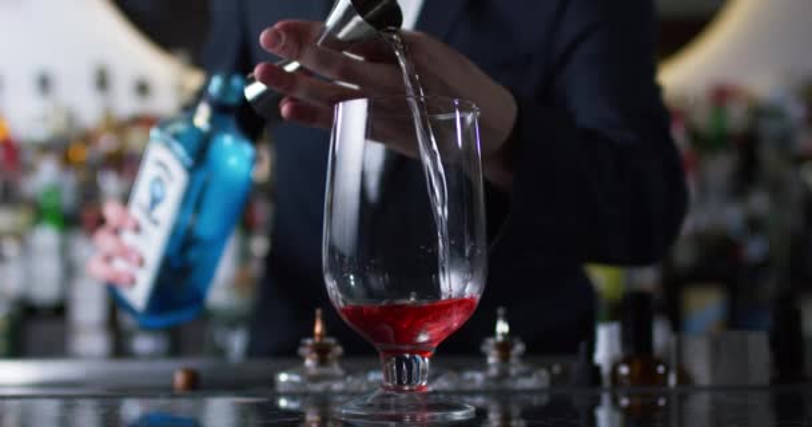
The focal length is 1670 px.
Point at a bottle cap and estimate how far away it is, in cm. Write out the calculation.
Location: (637, 323)
Endpoints: (637, 354), (639, 291)
Apparent size = √((639 - 637)² + (354 - 291)²) = 63 px
Physical size ≈ 4.8 cm
Distance from the camera = focal length · physical size / apparent size = 1670 · 4.8 / 63 = 127.2 cm
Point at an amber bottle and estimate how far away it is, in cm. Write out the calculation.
Location: (639, 346)
Endpoints: (636, 291), (640, 386)
Apparent size = √((640 - 636)² + (386 - 291)²) = 95 px
Physical size ≈ 7.3 cm
Distance from the camera = focal length · physical size / apparent size = 1670 · 7.3 / 95 = 128.3 cm
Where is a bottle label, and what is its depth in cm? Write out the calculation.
Location: (152, 216)
Endpoints: (138, 310), (164, 144)
Apparent size = √((164 - 138)² + (310 - 144)²) = 168 px
Physical size ≈ 14.4 cm
Distance from the camera = focal length · physical size / apparent size = 1670 · 14.4 / 168 = 143.1 cm
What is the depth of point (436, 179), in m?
1.032
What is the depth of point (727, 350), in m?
1.293
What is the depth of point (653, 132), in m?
1.497
